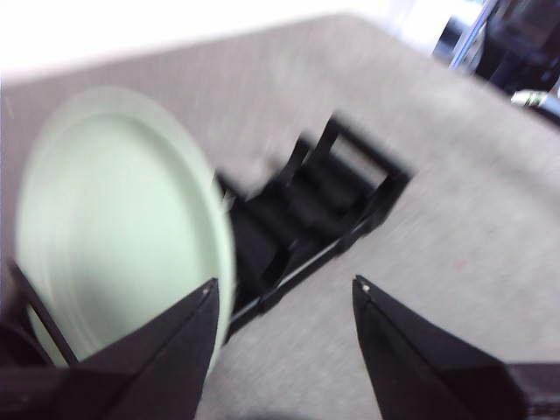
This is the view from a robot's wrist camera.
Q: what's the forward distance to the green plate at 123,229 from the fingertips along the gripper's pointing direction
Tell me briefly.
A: Approx. 14.3 cm.
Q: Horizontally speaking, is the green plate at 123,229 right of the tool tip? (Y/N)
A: N
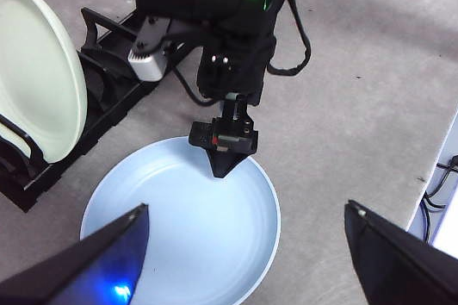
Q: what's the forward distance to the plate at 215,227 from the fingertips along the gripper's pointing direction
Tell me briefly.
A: Approx. 23.3 cm.
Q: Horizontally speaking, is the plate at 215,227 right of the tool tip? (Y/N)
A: N
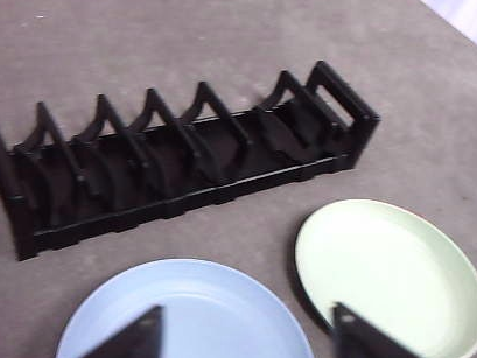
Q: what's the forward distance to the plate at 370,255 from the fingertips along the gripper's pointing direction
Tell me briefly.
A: Approx. 39.6 cm.
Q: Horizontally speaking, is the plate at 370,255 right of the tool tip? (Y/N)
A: Y
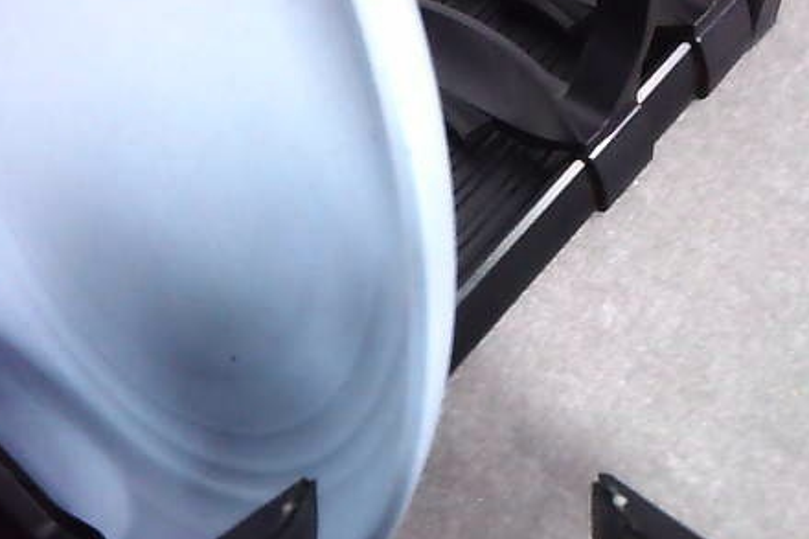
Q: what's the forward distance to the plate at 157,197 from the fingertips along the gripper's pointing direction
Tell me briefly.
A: Approx. 3.2 cm.
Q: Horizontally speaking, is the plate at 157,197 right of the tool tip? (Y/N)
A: N
